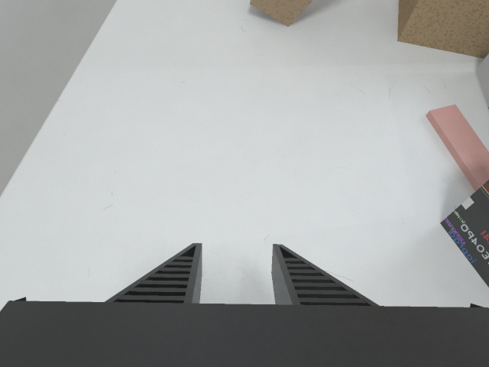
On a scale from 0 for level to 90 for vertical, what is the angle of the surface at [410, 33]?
About 90 degrees.
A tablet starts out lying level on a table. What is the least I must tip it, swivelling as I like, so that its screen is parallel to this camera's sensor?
About 30 degrees.
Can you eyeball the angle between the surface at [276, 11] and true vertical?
About 0 degrees.
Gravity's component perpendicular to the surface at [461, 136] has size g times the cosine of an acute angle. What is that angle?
About 0 degrees.
